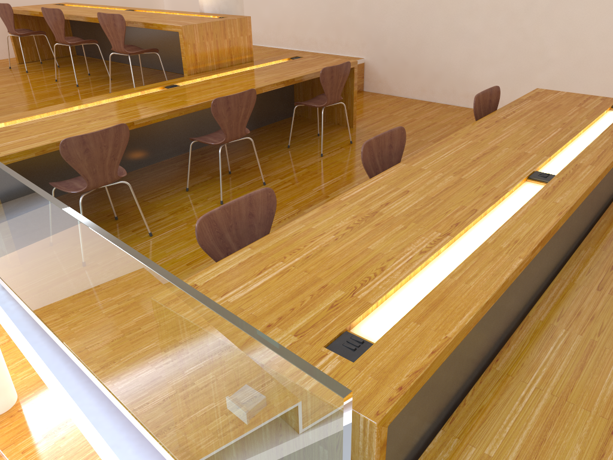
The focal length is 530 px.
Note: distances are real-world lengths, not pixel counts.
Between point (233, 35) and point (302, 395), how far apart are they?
4090mm

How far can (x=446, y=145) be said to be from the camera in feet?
8.72

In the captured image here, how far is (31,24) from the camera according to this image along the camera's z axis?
6202 millimetres

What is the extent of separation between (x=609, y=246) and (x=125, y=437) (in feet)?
7.32

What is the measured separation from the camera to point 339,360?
1.28 m

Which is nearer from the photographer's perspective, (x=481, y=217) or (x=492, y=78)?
(x=481, y=217)

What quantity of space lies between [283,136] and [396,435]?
382 centimetres

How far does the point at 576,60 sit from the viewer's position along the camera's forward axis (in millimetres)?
4729

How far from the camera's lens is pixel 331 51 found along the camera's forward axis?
6.38m

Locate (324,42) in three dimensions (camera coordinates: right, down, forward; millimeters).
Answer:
(213, -2257, 6404)

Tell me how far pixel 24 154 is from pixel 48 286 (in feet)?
3.10

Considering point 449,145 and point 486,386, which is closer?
point 486,386

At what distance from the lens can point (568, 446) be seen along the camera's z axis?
4.66 ft

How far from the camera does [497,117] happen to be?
308 cm

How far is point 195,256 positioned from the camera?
2933mm

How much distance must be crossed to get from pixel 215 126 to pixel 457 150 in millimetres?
2598

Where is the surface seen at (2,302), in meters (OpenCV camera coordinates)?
(-1.61, 0.39, 2.82)

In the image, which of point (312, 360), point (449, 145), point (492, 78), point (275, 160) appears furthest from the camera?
point (492, 78)

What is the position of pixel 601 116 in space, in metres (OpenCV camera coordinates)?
(1.72, -0.66, 3.10)

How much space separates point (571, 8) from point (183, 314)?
471cm

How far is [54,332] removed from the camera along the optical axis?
2335mm

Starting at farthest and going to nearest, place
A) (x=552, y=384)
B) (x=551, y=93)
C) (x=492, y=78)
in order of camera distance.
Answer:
(x=492, y=78), (x=551, y=93), (x=552, y=384)

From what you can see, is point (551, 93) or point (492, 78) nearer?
point (551, 93)
